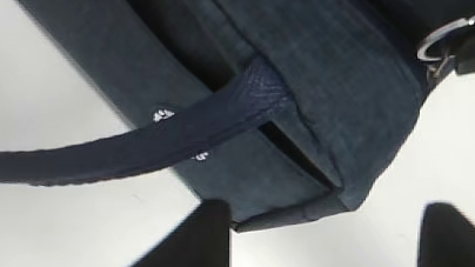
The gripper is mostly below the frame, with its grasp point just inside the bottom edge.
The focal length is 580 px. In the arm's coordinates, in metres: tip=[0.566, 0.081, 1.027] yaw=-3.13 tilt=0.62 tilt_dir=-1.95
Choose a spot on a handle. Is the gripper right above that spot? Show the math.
Handle: at (256, 94)
Where the gripper would land: (209, 227)
Gap right in the image ≈ -0.006 m, ignoring height (the point only appears right of the landing spot because of the viewpoint)
Gap up in the image ≈ 0.046 m
Image right, in the arm's axes = (cos(yaw), sin(yaw)) = (cos(-3.13), sin(-3.13)) = (-1.000, -0.012)
Image up, in the arm's axes = (-sin(yaw), cos(yaw)) = (0.012, -1.000)
Move = gap right × image right + gap up × image up = -0.006 × (-1.000, -0.012) + 0.046 × (0.012, -1.000) = (0.007, -0.046) m
Goal = tip + move = (0.566, 0.081) + (0.007, -0.046) = (0.573, 0.035) m
Distance to move = √(0.007² + (-0.046)²) = 0.047 m
Lined up (within 0.02 m)? 0.047 ≥ 0.02, so no
